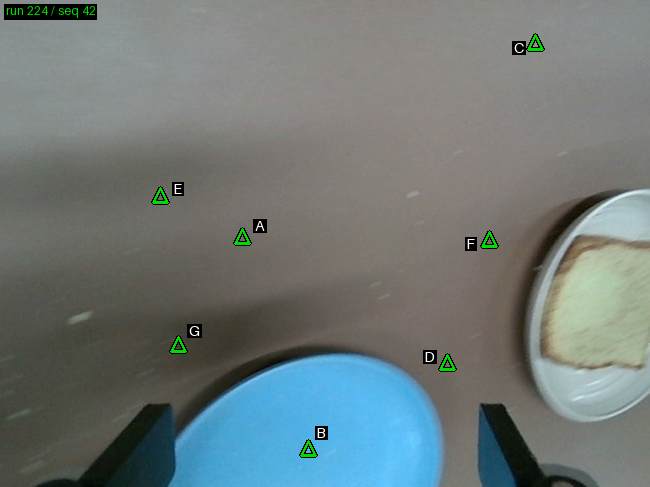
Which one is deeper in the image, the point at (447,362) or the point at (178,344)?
Ranking the point at (178,344) and the point at (447,362) by depth, the farther comes out as the point at (447,362).

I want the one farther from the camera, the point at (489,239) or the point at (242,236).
Of the point at (489,239) and the point at (242,236), the camera is farther from the point at (489,239).

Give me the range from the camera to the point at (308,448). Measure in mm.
The picture puts the point at (308,448) at a depth of 351 millimetres.

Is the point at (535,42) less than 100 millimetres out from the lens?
No

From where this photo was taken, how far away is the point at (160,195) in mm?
Relative to the camera, the point at (160,195) sits at a depth of 285 millimetres.

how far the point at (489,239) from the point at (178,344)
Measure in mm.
The distance of the point at (489,239) from the point at (178,344) is about 225 millimetres.

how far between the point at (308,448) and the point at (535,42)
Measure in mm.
The segment joining the point at (308,448) and the point at (535,42) has a length of 322 millimetres.

